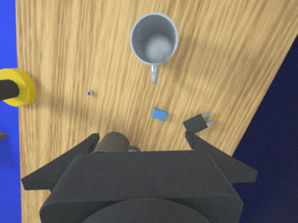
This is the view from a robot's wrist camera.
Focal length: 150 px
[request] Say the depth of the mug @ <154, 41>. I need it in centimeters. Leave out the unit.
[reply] 29.7
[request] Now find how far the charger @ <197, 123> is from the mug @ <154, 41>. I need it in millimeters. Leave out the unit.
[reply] 194
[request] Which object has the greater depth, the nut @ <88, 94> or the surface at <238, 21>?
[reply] nut @ <88, 94>
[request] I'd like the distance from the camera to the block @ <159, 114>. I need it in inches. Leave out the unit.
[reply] 13.1
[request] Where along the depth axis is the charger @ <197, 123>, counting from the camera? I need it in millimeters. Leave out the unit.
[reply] 325
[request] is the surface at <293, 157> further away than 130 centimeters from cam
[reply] No.
